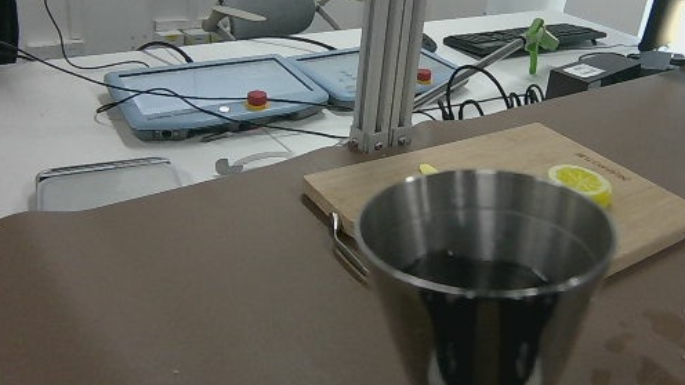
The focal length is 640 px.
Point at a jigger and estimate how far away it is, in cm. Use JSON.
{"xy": [488, 258], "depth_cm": 19.3}
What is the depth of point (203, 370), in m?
0.401
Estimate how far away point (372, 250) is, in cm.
17.5
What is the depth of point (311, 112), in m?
1.020
